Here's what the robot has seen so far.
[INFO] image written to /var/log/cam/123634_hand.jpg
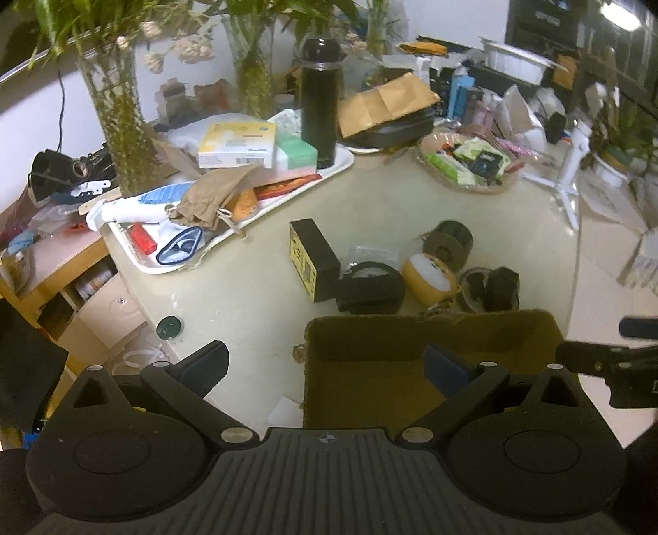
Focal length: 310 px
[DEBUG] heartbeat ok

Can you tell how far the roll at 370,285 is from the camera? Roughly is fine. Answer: 31cm.
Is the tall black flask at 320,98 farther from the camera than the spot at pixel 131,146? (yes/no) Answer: Yes.
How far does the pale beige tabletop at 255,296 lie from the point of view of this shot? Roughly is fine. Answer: 35cm.
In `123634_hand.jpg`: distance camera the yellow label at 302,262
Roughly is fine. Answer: 34cm.
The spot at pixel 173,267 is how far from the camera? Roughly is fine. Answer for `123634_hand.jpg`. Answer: 34cm.
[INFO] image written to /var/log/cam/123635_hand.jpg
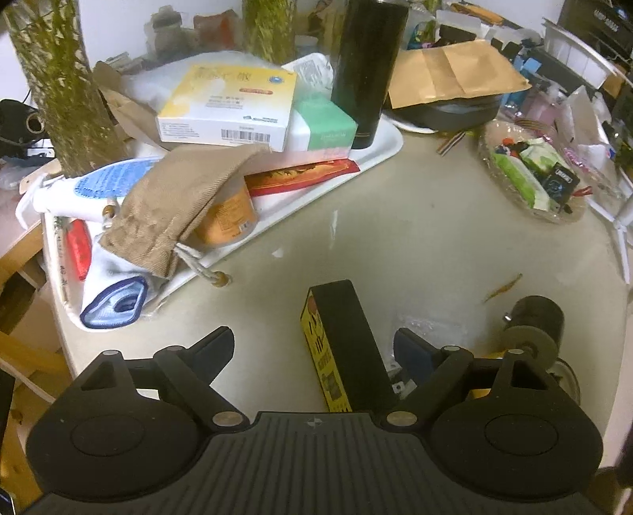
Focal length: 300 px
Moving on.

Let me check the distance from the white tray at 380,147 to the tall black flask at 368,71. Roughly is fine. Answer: 10cm.
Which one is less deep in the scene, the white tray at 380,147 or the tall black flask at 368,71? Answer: The tall black flask.
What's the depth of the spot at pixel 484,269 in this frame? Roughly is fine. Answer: 27cm.
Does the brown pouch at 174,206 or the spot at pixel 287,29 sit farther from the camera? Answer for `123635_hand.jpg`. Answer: The spot at pixel 287,29.
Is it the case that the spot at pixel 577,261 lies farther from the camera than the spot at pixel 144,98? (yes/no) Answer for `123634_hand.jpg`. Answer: No.
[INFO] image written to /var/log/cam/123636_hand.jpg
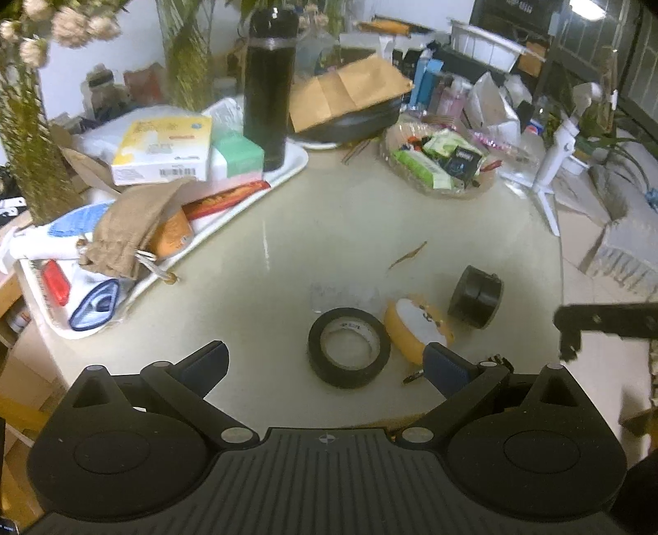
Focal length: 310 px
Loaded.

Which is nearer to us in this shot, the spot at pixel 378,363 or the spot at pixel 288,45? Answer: The spot at pixel 378,363.
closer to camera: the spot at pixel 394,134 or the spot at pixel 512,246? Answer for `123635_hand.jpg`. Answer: The spot at pixel 512,246.
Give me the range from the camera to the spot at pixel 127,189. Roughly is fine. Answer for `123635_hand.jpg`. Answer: 22cm.
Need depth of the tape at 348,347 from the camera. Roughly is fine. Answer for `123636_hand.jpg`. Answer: 28cm.
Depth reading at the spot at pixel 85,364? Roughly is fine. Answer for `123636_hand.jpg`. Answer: 22cm.
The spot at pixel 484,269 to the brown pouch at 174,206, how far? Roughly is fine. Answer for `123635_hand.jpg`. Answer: 28cm.
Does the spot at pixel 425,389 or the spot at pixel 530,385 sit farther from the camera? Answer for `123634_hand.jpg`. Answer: The spot at pixel 425,389.
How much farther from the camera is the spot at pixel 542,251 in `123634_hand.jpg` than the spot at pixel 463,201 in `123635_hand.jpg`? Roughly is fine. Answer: 9cm.
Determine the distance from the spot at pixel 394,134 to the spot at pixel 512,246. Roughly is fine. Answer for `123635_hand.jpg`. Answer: 20cm.
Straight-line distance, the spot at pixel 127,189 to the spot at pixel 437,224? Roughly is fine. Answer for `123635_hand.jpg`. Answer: 31cm.
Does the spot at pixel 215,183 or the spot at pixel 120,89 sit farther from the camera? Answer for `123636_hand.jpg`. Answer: The spot at pixel 120,89.
